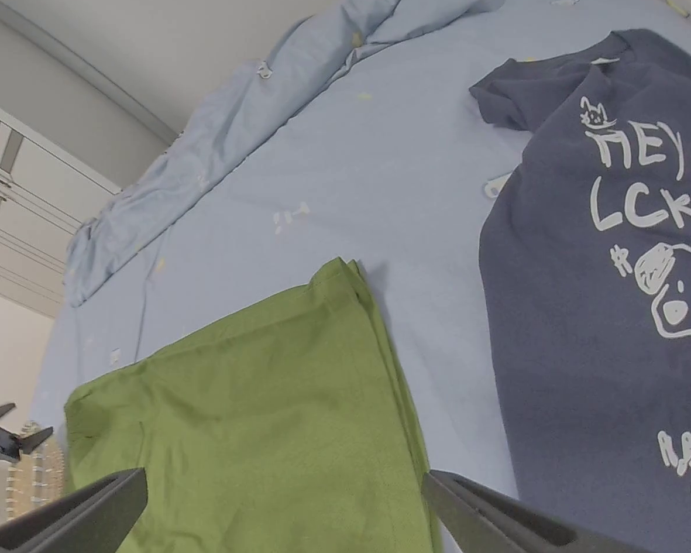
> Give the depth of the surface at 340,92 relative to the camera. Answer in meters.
Depth: 0.463 m.
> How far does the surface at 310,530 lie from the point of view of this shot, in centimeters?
Roughly 14.8 cm from the viewpoint.
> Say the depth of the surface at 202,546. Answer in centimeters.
Roughly 15.9 cm from the viewpoint.
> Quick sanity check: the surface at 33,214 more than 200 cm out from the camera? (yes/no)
No
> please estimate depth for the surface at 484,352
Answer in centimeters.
Roughly 18.0 cm from the viewpoint.
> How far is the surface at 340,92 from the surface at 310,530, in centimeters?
Roughly 55.1 cm.
